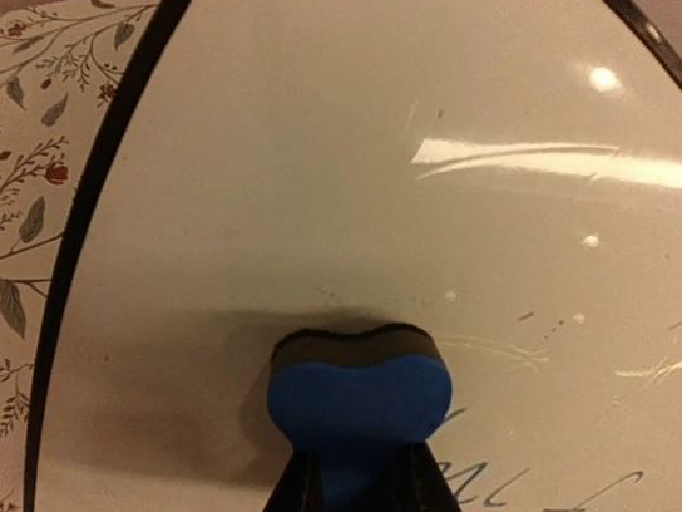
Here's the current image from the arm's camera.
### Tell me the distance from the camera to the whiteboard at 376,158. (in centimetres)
About 8.1 cm.

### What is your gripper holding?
a blue eraser

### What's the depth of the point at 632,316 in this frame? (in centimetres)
About 9.9 cm.

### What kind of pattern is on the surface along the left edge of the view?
flowers and leaves

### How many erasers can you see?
There is one eraser.

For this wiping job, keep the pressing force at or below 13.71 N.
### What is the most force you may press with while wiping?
You may press with at most 13.71 N.

